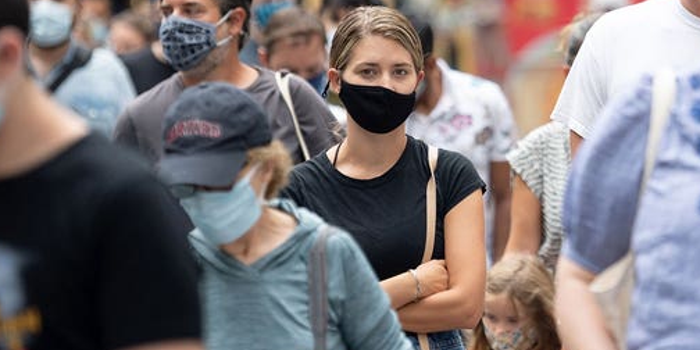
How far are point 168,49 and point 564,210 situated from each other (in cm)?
674

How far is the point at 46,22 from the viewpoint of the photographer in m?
18.7

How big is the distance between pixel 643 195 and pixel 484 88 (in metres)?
10.0

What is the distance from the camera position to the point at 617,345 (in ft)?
24.1

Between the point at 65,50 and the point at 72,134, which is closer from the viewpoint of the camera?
the point at 72,134

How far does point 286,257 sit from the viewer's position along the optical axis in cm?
849

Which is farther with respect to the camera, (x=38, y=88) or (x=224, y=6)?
(x=224, y=6)

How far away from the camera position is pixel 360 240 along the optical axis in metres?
10.8

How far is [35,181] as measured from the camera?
6162mm

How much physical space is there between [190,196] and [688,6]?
2459mm

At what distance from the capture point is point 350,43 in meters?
11.4

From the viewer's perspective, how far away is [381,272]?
10.9 metres

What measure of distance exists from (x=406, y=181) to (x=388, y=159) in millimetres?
174

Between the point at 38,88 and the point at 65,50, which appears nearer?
the point at 38,88

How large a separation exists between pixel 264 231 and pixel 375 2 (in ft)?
35.5

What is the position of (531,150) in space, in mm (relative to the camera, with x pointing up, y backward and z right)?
(101, -14310, 751)

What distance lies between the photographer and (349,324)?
8609 millimetres

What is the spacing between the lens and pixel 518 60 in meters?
35.6

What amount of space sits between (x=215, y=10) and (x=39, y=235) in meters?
8.44

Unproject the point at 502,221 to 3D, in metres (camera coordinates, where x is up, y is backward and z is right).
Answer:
(-0.24, -17.76, 0.78)

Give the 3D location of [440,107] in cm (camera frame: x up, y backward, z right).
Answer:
(33, -1680, 44)

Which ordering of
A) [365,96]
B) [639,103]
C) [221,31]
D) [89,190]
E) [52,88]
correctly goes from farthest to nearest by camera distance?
[52,88]
[221,31]
[365,96]
[639,103]
[89,190]

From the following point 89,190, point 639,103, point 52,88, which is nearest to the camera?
point 89,190
